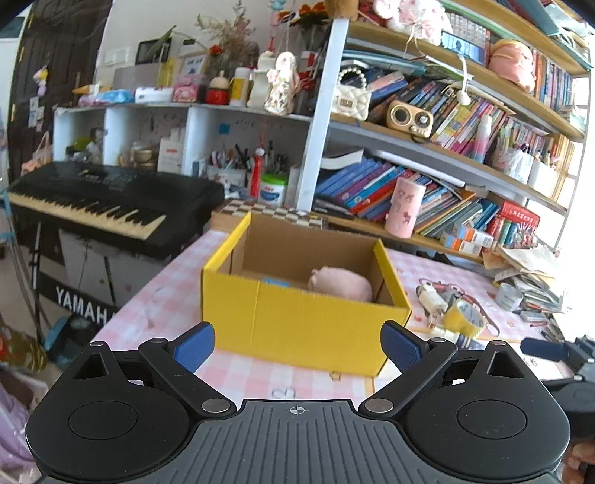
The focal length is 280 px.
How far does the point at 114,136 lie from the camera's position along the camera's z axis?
0.85 meters

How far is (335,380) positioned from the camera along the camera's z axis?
329 millimetres

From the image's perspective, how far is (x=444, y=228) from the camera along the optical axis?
2.696 ft

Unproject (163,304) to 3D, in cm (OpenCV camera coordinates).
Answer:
(-20.9, 7.4, 38.7)

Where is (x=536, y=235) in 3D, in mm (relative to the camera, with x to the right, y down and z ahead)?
(893, -81, 757)

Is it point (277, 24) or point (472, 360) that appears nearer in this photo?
point (472, 360)

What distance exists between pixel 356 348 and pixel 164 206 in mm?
580

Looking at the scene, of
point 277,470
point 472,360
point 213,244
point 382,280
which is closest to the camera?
point 277,470

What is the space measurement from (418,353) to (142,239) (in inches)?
22.98

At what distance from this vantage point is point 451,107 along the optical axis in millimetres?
667

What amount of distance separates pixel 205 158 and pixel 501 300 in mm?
1050

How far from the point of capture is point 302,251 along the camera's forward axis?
0.50 meters

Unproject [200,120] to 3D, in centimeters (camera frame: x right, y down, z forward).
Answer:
(-33.5, -46.3, 82.5)

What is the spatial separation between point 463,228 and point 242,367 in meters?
0.77

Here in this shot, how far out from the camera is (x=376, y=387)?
0.33 metres

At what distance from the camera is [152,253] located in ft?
1.76

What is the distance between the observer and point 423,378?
69 mm

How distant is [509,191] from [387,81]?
2.376 feet

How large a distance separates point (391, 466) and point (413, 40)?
84.2 cm

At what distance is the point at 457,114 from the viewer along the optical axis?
67.1cm

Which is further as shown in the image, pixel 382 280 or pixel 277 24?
pixel 277 24

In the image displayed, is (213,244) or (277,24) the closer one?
(213,244)

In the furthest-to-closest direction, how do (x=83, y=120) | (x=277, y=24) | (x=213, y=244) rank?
(x=83, y=120)
(x=277, y=24)
(x=213, y=244)
